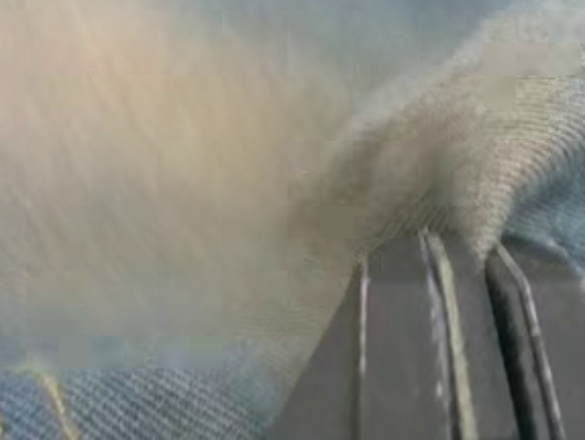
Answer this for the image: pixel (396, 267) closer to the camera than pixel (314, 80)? yes
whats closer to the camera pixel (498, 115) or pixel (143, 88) pixel (498, 115)
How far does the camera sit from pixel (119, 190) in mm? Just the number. 123
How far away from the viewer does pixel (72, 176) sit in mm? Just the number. 125
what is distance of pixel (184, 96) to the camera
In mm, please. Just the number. 134
